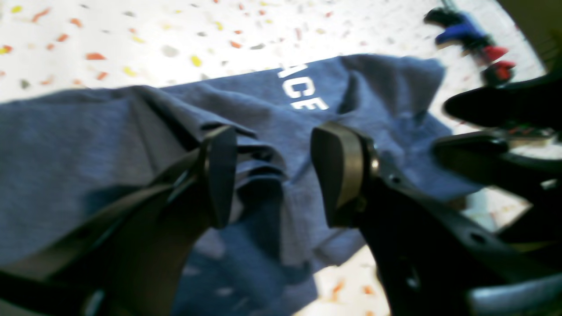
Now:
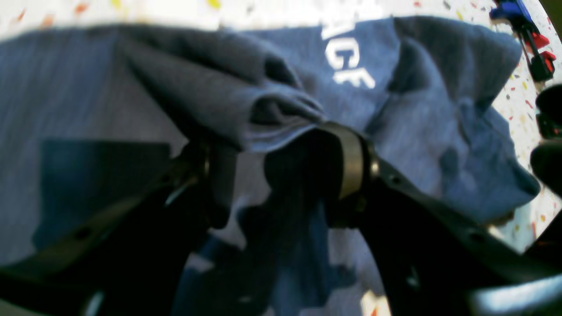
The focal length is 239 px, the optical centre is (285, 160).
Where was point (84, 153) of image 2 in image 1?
[122, 167]
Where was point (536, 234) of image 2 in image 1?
[497, 222]
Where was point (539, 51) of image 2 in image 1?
[493, 62]
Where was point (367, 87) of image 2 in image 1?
[320, 110]
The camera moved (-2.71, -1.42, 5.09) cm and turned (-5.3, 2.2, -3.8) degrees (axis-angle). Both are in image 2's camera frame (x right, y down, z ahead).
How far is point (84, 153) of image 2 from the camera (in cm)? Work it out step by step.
In image 1: (122, 167)
Lens distortion: small
Without the rotation = (122, 167) rotated by (5.3, -2.2, 3.8) degrees = (108, 133)
Disparity in x = 108 - 84 = 24 px
Pixels from centre = 108 - 285 = -177 px
Depth = (focal length * move right - pixels from centre * move ahead) / disparity = (239 * (-2.71) - (-177) * 5.09) / 24 = (-647.69 - (-900.93)) / 24 = 253.24 / 24 = 10.6 cm
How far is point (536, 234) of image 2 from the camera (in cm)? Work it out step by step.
In image 1: (497, 222)
Lens distortion: too large to triangulate
Estimated depth ≈ 24.4 cm
